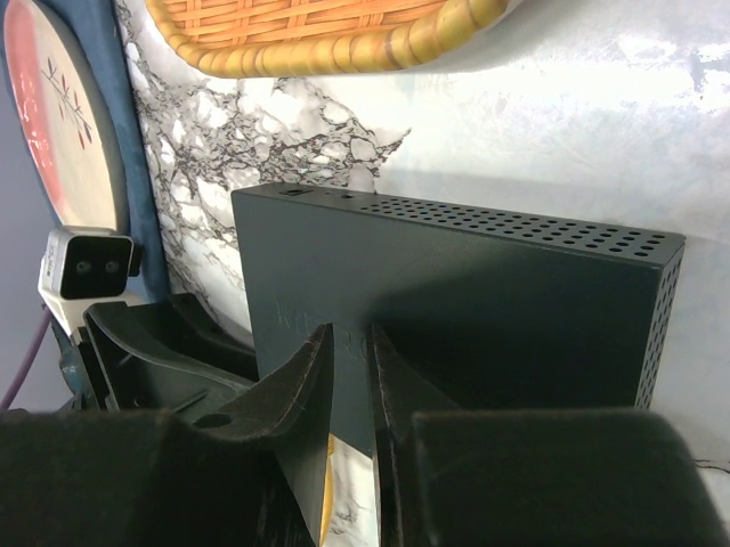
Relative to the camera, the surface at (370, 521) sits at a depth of 24.1 centimetres.
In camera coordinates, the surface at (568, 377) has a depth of 10.8 centimetres.
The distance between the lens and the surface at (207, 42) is 17.1 centimetres.
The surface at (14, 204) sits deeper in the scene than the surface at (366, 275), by 36.4 centimetres.
